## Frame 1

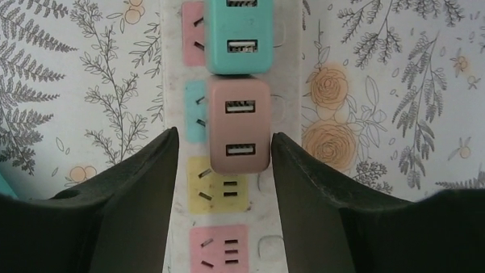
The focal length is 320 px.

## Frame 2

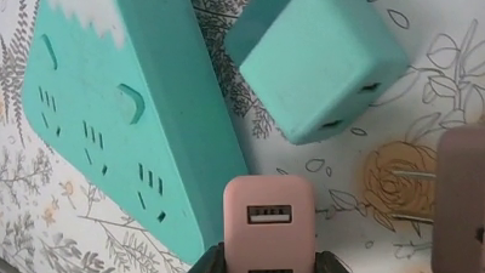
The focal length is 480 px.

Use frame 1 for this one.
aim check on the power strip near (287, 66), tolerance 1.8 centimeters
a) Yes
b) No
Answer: b
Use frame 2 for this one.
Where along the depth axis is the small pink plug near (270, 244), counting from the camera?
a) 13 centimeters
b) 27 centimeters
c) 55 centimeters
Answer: a
